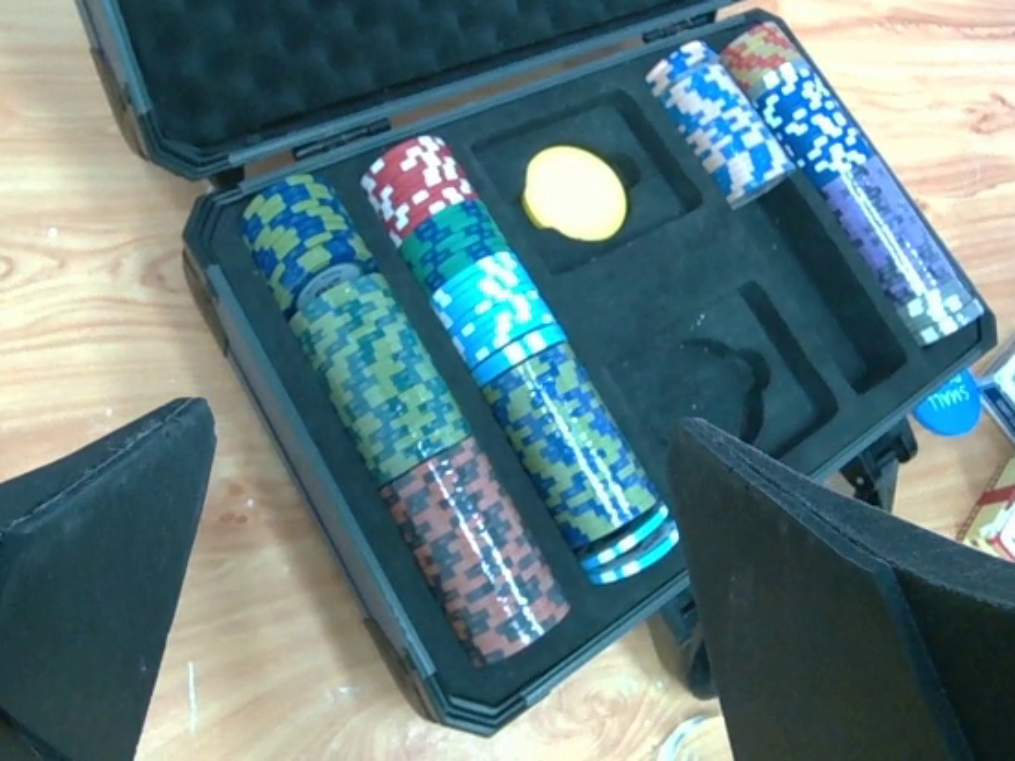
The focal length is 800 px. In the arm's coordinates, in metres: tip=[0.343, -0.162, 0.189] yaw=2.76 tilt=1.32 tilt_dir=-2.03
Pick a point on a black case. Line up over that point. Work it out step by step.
Black case: pixel (322, 21)
Going straight down, the gripper lands at: (311, 564)
Offset right in the picture ≈ -0.025 m
Offset up in the picture ≈ 0.196 m
Picture right, in the arm's axes = (cos(yaw), sin(yaw)) = (cos(2.76), sin(2.76)) = (-0.928, 0.372)
Picture up, in the arm's axes = (-sin(yaw), cos(yaw)) = (-0.372, -0.928)
Move = offset right · picture right + offset up · picture up = -0.025 · (-0.928, 0.372) + 0.196 · (-0.372, -0.928) = (-0.050, -0.191) m
Goal = tip + move = (0.343, -0.162) + (-0.050, -0.191) = (0.293, -0.353) m
Distance to move = √((-0.050)² + (-0.191)²) = 0.197 m
Lined up before the move (within 0.02 m)? 0.197 ≥ 0.02, so no
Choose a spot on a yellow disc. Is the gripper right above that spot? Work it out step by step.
Yellow disc: pixel (576, 203)
Going straight down, the gripper lands at: (311, 564)
Offset right in the picture ≈ 0.096 m
Offset up in the picture ≈ 0.154 m
Picture right, in the arm's axes = (cos(yaw), sin(yaw)) = (cos(2.76), sin(2.76)) = (-0.928, 0.372)
Picture up, in the arm's axes = (-sin(yaw), cos(yaw)) = (-0.372, -0.928)
Move = offset right · picture right + offset up · picture up = 0.096 · (-0.928, 0.372) + 0.154 · (-0.372, -0.928) = (-0.146, -0.107) m
Goal = tip + move = (0.343, -0.162) + (-0.146, -0.107) = (0.197, -0.269) m
Distance to move = √((-0.146)² + (-0.107)²) = 0.181 m
Lined up (within 0.02 m)? 0.181 ≥ 0.02, so no
